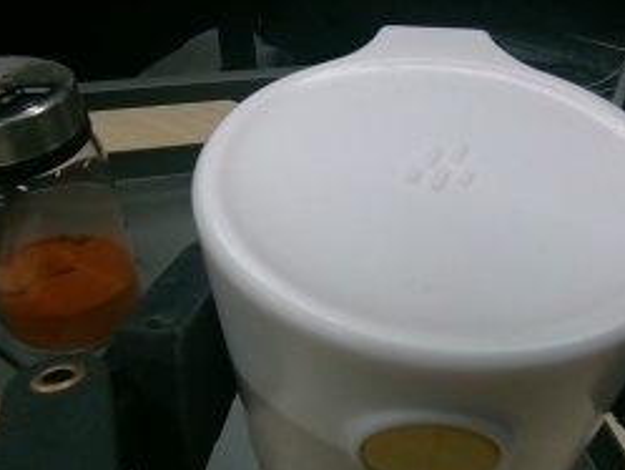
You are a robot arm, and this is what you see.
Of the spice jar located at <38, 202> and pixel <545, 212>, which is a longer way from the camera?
The spice jar located at <38, 202>.
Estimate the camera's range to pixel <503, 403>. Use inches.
2.1 in.
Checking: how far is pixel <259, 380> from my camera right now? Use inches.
2.6 in.
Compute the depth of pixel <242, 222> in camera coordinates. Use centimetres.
6.2 cm.
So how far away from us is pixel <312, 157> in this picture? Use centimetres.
7.0 cm.
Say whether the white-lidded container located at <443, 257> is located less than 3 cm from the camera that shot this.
No.
